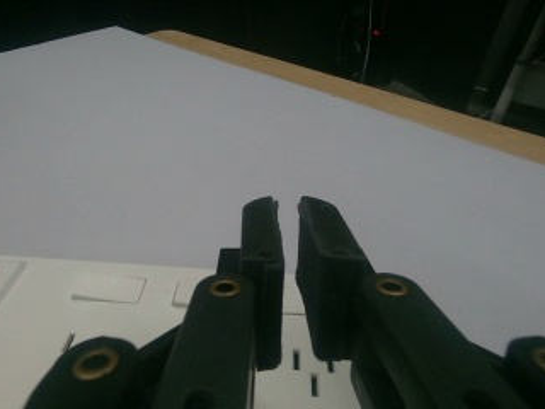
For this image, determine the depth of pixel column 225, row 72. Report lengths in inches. Estimated at 17.2 in.
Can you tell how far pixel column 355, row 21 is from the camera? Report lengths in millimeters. It's about 1877 mm away.
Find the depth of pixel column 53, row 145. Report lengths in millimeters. It's about 293 mm away.
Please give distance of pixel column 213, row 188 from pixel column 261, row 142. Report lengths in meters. Approximately 0.073 m.
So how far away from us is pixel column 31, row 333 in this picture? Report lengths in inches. The depth is 5.5 in.
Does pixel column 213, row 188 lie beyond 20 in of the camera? Nope.
